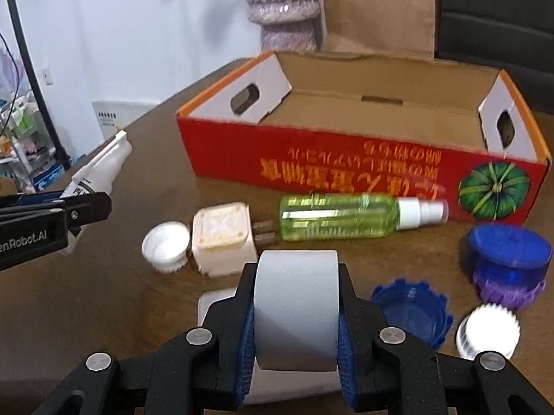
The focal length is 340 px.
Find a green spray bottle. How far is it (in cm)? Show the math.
Pixel: (339, 216)
Endpoints: (362, 193), (364, 237)
Size in pixels = √((364 - 362)² + (237 - 193)²) = 44 px
Physical size ≈ 3.3 cm
Distance from the camera = focal length × physical size / size in pixels = 340 × 3.3 / 44 = 25.5 cm
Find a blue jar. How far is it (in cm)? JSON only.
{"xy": [508, 252], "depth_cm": 18.3}
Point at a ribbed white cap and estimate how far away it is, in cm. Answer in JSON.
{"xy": [489, 331], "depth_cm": 15.8}
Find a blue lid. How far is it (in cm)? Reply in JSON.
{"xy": [412, 314], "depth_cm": 18.8}
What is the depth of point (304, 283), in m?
0.095
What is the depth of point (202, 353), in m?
0.069
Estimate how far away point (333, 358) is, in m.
0.089
